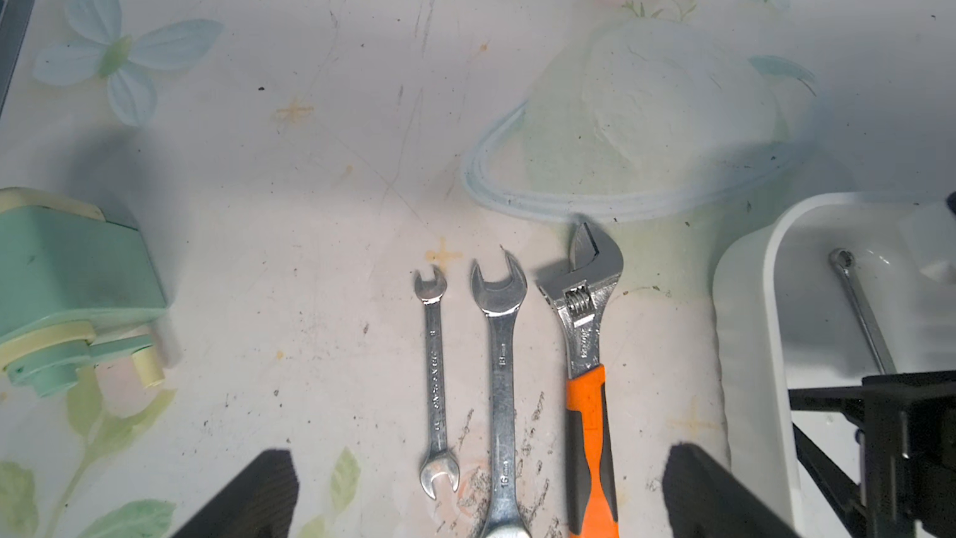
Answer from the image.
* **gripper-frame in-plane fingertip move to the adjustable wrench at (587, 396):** 65 millimetres to the right, 118 millimetres down.
